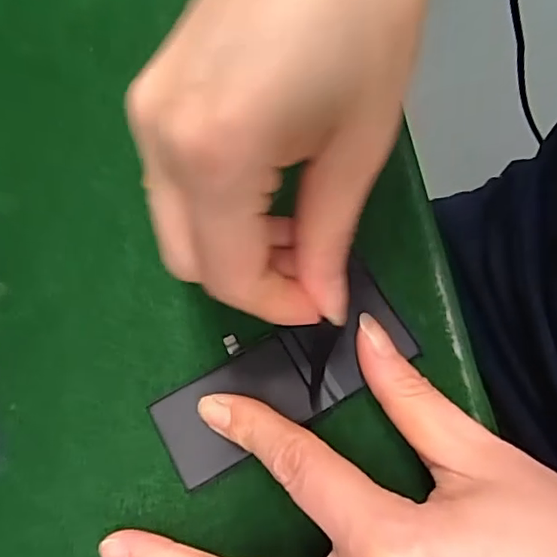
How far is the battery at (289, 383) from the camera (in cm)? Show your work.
Opposite edges: (162, 438), (388, 303)
Real size ~ 9.4 cm
Size in the image = sqrt((388 - 162)**2 + (438 - 303)**2) = 263 px
Focal length ~ 560 px
Distance from the camera = focal length * real size / size in the image = 560 * 9.4 / 263 = 20.0 cm
